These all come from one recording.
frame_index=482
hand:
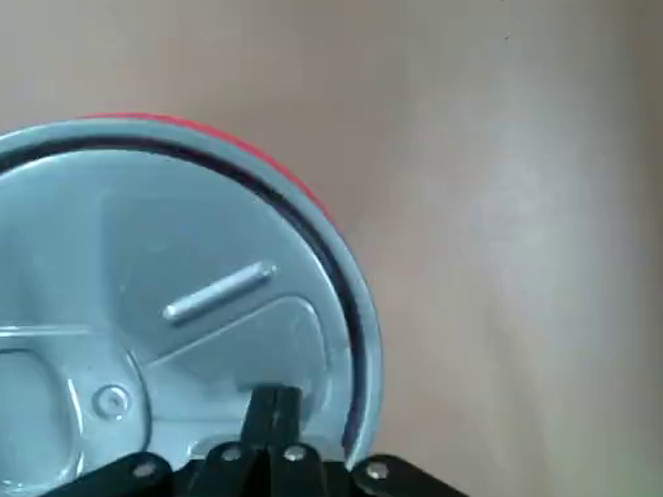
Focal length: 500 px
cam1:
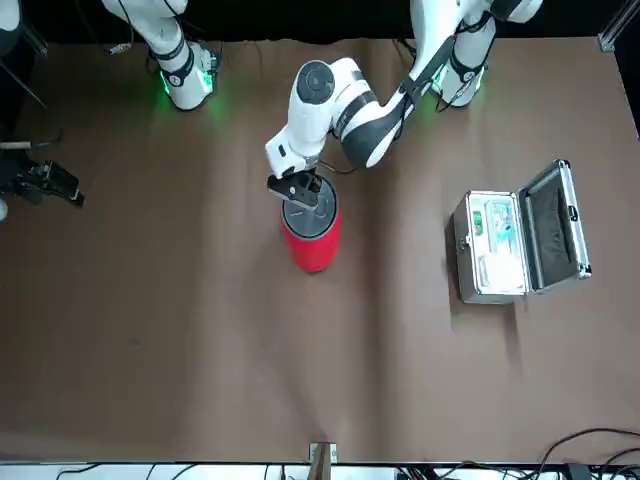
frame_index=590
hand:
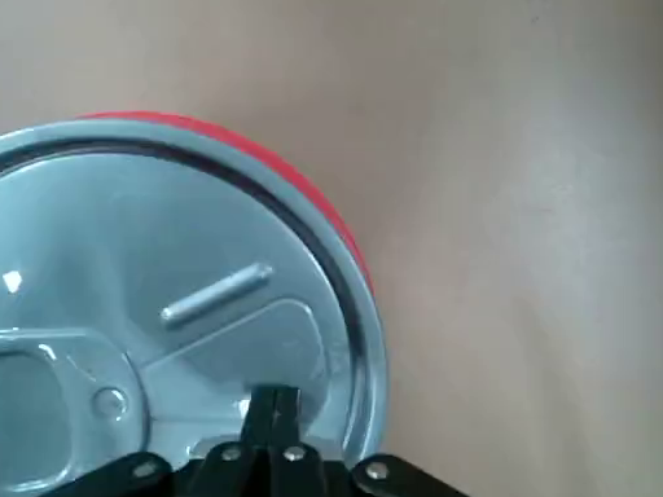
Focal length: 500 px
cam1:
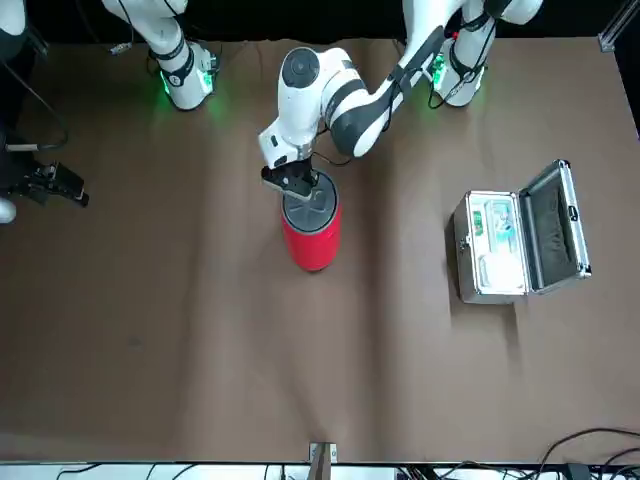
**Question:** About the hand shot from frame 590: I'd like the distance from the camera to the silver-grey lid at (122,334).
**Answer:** 160 mm

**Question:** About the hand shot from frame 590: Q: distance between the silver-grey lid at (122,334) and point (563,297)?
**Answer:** 340 mm

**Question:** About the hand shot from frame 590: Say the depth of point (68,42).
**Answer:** 326 mm

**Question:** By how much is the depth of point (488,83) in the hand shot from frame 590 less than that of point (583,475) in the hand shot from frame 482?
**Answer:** 72 mm

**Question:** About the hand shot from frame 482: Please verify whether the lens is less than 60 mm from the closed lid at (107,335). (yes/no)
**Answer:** No

